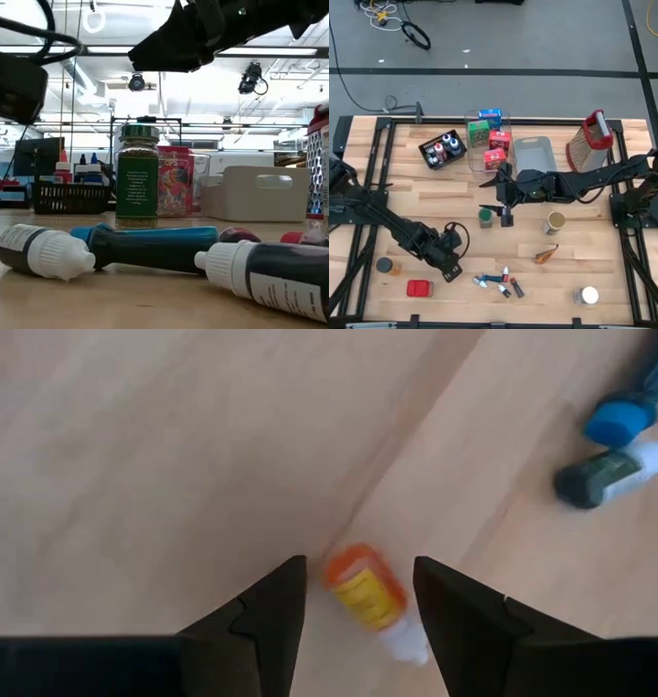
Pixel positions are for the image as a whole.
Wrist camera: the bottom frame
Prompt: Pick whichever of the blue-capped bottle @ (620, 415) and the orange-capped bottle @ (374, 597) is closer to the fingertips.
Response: the orange-capped bottle

